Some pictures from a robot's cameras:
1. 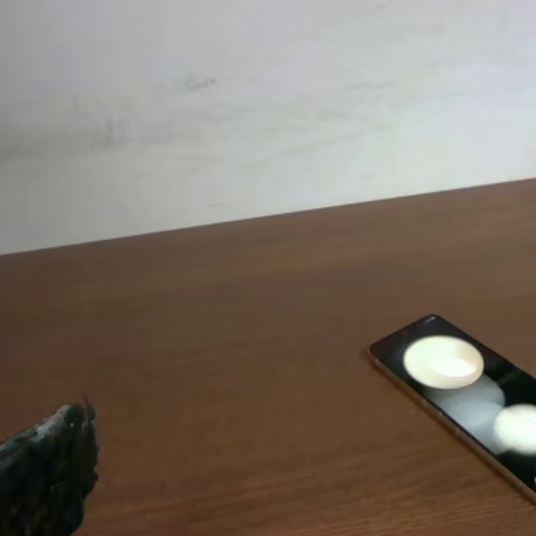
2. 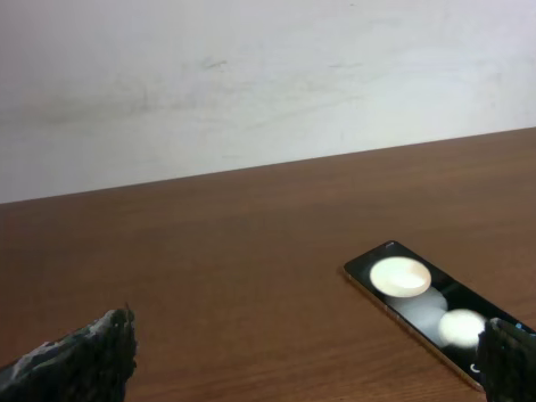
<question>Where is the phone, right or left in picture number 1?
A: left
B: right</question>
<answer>B</answer>
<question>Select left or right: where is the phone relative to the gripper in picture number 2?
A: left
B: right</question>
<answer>B</answer>
